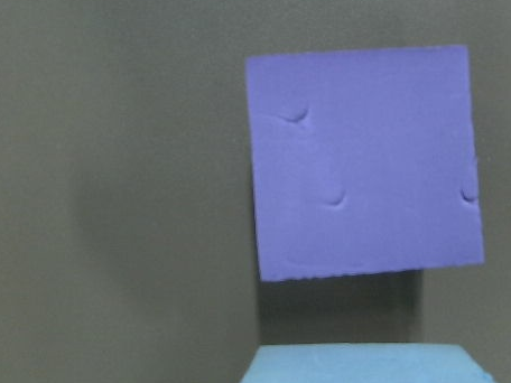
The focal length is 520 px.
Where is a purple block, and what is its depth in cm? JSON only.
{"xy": [364, 150], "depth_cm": 13.5}
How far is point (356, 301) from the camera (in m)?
0.197
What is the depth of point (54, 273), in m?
0.189
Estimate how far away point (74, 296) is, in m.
0.190
